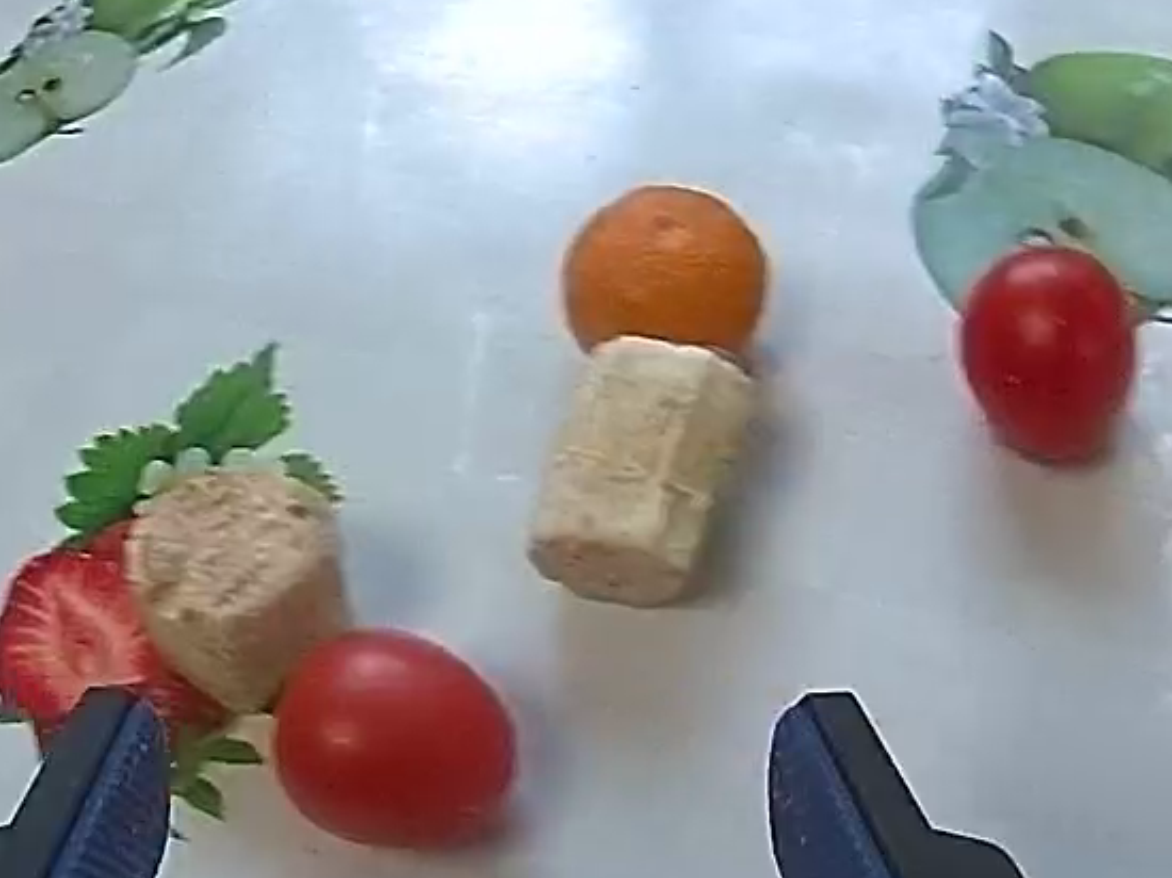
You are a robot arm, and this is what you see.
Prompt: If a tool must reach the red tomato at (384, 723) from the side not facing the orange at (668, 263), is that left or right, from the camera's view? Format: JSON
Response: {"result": "left"}

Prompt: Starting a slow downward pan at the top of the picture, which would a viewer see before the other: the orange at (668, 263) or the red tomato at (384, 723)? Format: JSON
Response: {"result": "the orange"}

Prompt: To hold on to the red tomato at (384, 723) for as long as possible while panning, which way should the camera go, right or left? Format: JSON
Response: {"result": "left"}

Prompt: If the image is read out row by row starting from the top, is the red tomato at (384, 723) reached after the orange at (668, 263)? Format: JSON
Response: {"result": "yes"}

